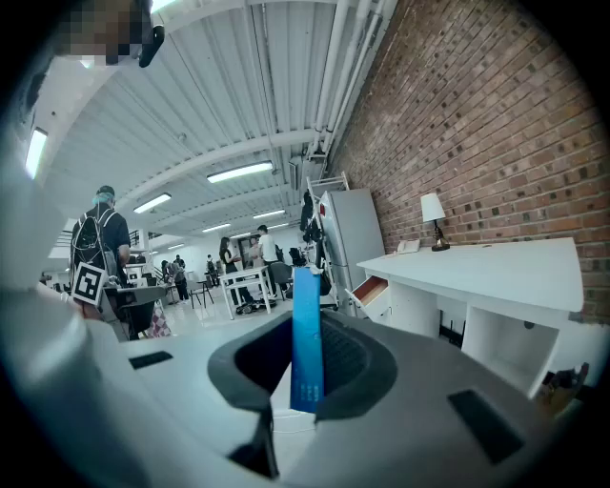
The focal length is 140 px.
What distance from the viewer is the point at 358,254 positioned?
1481 millimetres

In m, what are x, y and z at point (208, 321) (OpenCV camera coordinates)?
(-1.708, 1.430, 2.072)

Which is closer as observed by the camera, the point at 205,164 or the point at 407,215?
the point at 407,215

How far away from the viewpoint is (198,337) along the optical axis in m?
1.516

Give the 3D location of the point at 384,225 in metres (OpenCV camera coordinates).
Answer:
(0.929, -0.185, 1.528)

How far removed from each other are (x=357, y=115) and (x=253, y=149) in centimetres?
161.4

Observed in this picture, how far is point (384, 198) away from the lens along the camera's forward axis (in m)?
1.415

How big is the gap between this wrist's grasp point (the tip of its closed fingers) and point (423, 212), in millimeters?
1110

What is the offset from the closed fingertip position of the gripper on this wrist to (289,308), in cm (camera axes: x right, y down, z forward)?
(-24.8, 108.1, 218.0)

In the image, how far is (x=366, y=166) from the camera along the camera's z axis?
1.571 metres

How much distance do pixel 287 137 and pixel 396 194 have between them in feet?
6.158

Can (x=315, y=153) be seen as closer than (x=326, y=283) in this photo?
No

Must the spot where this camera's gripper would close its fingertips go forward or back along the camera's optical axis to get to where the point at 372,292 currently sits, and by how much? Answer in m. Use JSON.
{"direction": "forward", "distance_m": 0.932}

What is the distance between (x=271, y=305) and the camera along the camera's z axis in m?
2.492

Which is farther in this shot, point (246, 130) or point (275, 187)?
point (275, 187)

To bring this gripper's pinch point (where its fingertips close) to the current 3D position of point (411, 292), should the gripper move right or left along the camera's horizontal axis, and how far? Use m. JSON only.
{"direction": "right", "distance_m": 0.706}

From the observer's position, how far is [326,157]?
2.387m

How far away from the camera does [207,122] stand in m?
1.390

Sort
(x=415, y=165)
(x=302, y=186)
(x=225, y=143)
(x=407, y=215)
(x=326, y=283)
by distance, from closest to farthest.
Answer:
(x=415, y=165) → (x=407, y=215) → (x=326, y=283) → (x=225, y=143) → (x=302, y=186)

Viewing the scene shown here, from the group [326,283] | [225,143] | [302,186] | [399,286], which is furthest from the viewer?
[302,186]

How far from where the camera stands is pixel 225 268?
8.936ft

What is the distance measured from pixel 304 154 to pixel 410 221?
7.886 ft

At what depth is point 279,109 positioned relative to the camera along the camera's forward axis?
5.146ft

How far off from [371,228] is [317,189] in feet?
3.398

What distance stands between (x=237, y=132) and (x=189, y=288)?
11.692 ft

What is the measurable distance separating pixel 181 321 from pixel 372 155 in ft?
13.557

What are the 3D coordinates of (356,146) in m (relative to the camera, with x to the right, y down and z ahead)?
(0.690, -1.250, 1.619)
